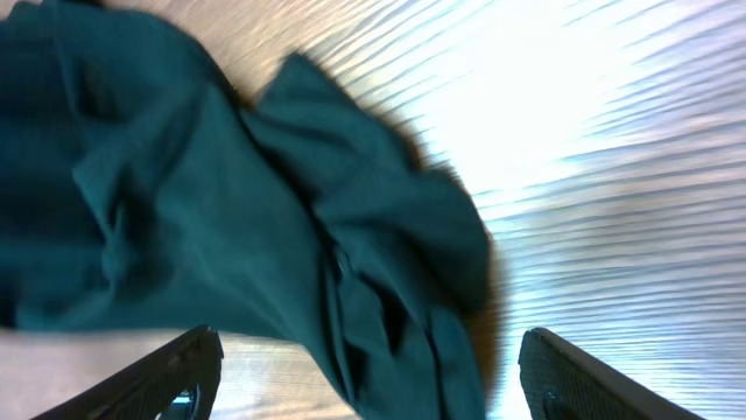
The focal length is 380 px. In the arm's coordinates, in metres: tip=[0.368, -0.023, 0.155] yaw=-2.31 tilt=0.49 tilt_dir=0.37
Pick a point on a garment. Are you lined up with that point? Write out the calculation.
Garment: at (201, 210)
Where the gripper would land: (483, 213)
Error right in the image ≈ -0.211 m
Error up in the image ≈ -0.012 m
Image right, in the arm's axes = (cos(yaw), sin(yaw)) = (cos(-2.31), sin(-2.31)) = (-0.674, -0.739)
Image up, in the arm's axes = (-sin(yaw), cos(yaw)) = (0.739, -0.674)
Move = error right · image right + error up · image up = -0.211 · (-0.674, -0.739) + (-0.012) · (0.739, -0.674) = (0.133, 0.164) m
Target = tip + move = (0.368, -0.023) + (0.133, 0.164) = (0.501, 0.141) m
Length of the move = √(0.133² + 0.164²) = 0.211 m
Lined up (within 0.02 m)? 0.211 ≥ 0.02, so no
